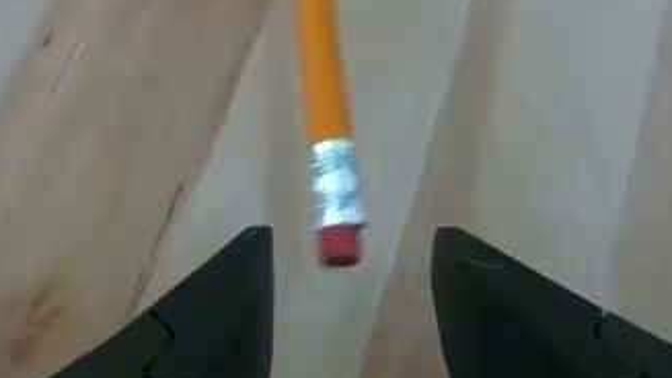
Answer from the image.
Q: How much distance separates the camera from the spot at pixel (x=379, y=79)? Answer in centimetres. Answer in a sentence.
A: I'd estimate 14.6 centimetres.
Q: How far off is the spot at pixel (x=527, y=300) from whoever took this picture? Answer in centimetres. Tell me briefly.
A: About 8.0 centimetres from the camera.
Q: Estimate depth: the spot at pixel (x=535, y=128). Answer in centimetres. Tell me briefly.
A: Close to 15.2 centimetres.
